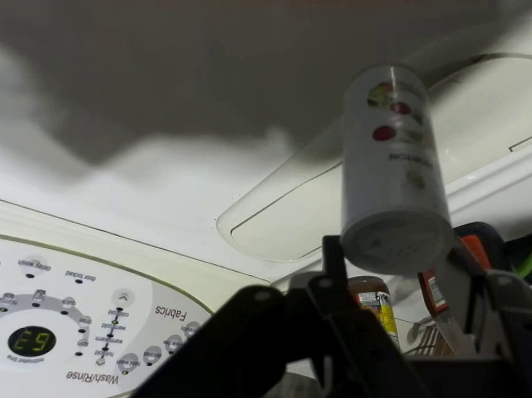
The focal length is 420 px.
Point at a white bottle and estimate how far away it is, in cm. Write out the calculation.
Location: (391, 150)
Opposite edges: (342, 171), (440, 171)
Apparent span = 440 − 342 = 98 px
Physical span ≈ 3.8 cm
Depth = focal length × physical span ÷ apparent span = 420 × 3.8 ÷ 98 = 16.3 cm
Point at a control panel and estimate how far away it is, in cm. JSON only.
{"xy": [47, 334], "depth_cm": 35.4}
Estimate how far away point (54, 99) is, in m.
0.259
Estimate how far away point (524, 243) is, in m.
0.509
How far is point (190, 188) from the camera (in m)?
0.347
